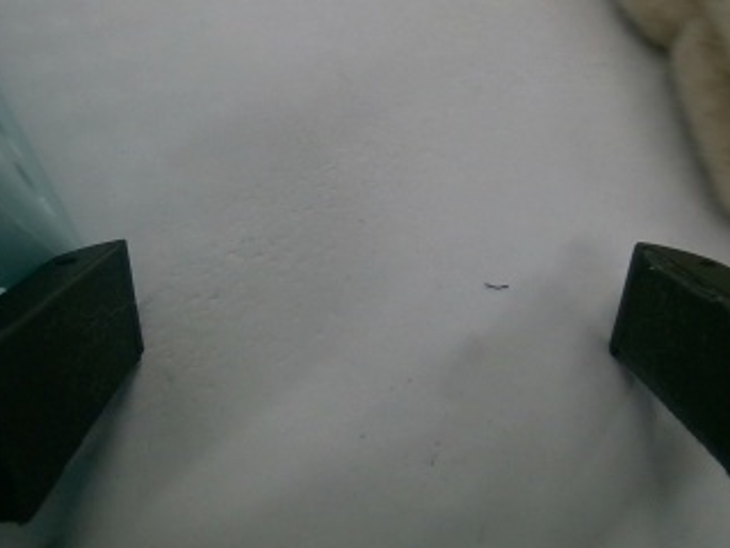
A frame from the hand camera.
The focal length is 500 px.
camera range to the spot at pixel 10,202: 2.7 inches
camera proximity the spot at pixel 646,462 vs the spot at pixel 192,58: the spot at pixel 646,462
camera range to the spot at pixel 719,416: 2.7 inches
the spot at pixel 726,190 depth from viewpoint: 4.4 inches
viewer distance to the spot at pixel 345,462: 3.4 inches
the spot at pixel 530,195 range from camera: 4.4 inches
